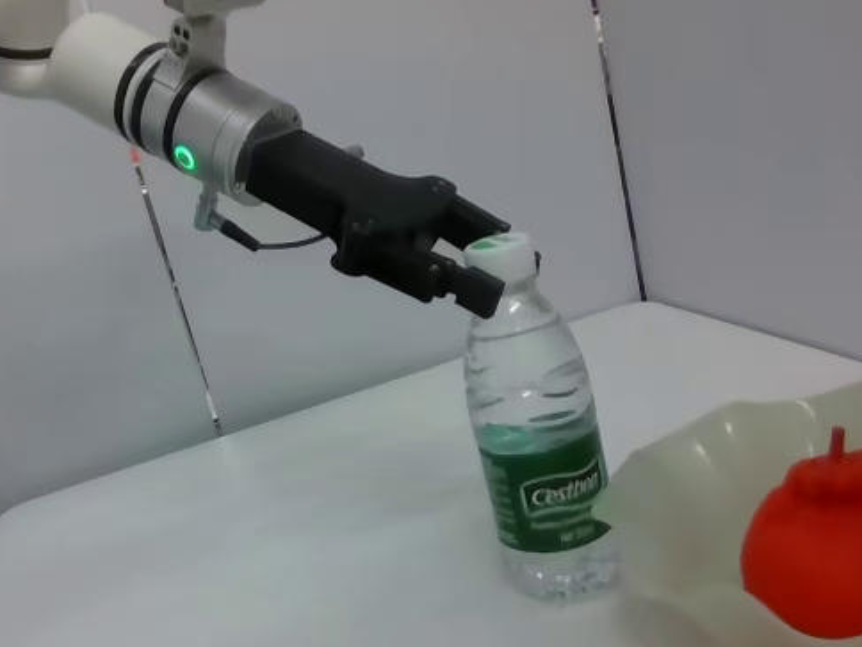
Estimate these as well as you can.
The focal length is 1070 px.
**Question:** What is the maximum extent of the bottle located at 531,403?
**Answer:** About 18.8 cm.

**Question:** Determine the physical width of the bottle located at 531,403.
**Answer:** About 5.9 cm.

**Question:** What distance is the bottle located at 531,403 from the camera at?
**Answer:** About 50.8 cm.

